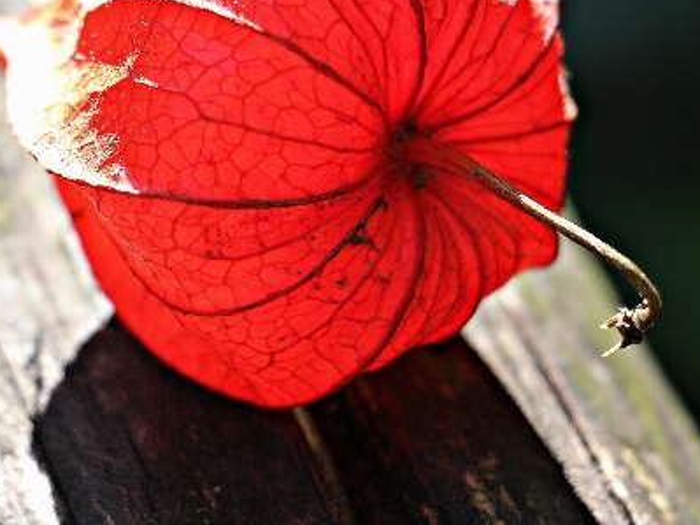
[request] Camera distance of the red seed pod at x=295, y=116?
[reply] 12.6cm.
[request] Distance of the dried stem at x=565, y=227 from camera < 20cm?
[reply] Yes.
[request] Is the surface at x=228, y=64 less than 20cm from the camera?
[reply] Yes.
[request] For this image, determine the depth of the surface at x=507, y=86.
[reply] 13.6cm.
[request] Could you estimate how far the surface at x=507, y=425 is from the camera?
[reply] 14.4cm.
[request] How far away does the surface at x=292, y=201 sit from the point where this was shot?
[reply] 12.7cm.
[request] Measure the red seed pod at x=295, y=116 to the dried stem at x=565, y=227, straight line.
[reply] 2.4cm.
